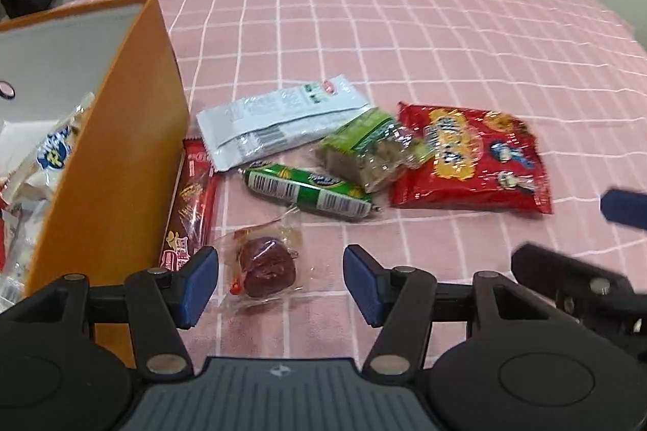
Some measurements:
To get to the pink checked cloth located at 431,52 in this view, which way must the white packet slide, left or right?
1) left 2) right
2
To reach the red bag located at 472,159, which way would the green-wrapped cake need to slide across the image, right or left?
1) left 2) right
2
right or left: where does the green roll have to go to get to the red bag located at 472,159?
1) left 2) right
2
Relative to the orange box located at 115,149, how far left/right, up/down and forward/back is the white packet located at 278,124, using the camera's directions?
1) left by 78 mm, then up by 22 mm, then forward by 108 mm 2) right by 78 mm, then down by 22 mm, then forward by 108 mm 3) right by 78 mm, then up by 22 mm, then forward by 108 mm 4) left by 78 mm, then down by 22 mm, then forward by 108 mm
3
With the wrist camera held in place, toward which side should the red bar be moved to centre it horizontally in the image?
1) right 2) left
1
Taking the pink checked cloth located at 431,52 as the reference, is the green roll farther or closer from the camera's point of view?
1) closer 2) farther
1
To get the green-wrapped cake over to the pink checked cloth located at 431,52, would it have to move closer to the camera or farther from the camera?
1) farther 2) closer
1
Would the green-wrapped cake turn out too wide for fingers spreading to 130 mm?
1) No 2) Yes
1
